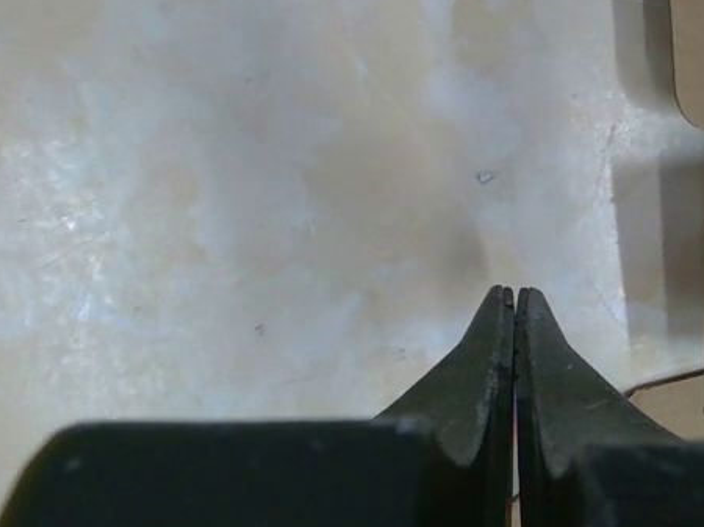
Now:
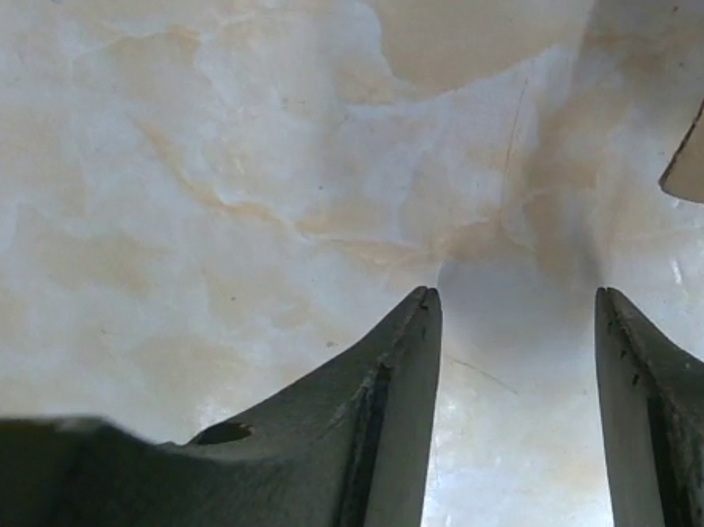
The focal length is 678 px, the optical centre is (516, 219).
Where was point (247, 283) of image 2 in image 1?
out of view
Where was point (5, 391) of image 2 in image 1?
out of view
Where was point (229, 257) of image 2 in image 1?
out of view
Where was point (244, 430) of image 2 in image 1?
on the gripper
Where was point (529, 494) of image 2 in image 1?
out of view
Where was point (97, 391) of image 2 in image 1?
out of view
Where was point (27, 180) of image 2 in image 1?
out of view
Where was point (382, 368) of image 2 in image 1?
on the gripper
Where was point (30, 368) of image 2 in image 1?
out of view
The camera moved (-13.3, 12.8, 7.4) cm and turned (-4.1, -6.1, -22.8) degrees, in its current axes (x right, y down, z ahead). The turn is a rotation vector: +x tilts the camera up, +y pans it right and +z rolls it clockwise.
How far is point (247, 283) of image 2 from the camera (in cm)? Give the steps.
Same point in image 1: out of view, so can't triangulate
Depth by eye ≈ 15.8 cm
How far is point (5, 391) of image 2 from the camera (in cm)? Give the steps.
Same point in image 1: out of view, so can't triangulate
Depth by eye ≈ 17.2 cm
